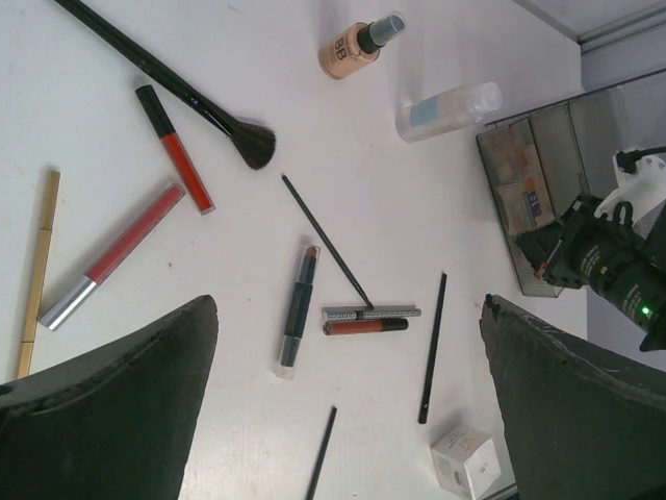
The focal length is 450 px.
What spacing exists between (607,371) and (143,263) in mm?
325

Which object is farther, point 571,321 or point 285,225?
point 571,321

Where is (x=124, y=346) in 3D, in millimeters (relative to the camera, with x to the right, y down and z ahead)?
(-46, 21, 101)

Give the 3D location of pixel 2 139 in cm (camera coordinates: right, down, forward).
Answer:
(-21.2, -7.1, 29.5)

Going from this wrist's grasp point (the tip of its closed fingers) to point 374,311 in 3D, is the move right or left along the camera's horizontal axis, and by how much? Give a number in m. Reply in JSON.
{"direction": "right", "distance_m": 0.038}

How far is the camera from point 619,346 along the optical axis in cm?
77.0

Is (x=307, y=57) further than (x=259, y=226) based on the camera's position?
Yes

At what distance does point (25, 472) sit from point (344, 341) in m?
0.393

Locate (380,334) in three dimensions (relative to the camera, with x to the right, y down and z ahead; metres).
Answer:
(0.051, 0.091, 0.477)

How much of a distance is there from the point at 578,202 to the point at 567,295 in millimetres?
331

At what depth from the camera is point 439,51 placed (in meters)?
0.549

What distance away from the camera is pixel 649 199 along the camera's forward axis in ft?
1.343

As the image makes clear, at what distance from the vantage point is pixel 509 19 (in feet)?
2.108

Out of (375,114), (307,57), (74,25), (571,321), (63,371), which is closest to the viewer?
(63,371)

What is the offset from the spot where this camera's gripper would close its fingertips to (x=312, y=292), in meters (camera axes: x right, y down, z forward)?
(-0.024, 0.022, 0.279)

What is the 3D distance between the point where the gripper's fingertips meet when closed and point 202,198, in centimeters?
24.4

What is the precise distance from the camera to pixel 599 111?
510 millimetres

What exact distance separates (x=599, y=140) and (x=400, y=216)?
263mm

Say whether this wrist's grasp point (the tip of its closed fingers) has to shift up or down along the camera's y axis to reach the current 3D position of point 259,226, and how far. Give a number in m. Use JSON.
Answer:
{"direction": "up", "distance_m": 0.039}

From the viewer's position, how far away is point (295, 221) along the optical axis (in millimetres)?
420

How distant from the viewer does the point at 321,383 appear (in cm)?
43.0

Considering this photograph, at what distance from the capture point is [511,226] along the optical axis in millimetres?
608

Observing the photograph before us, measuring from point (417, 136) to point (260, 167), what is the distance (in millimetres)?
189

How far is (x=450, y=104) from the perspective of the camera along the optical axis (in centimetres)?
43.5

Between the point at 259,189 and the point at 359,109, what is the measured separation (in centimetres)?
15.0

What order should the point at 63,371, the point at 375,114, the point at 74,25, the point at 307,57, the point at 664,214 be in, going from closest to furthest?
the point at 63,371, the point at 74,25, the point at 664,214, the point at 307,57, the point at 375,114

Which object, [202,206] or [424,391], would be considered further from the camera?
[424,391]
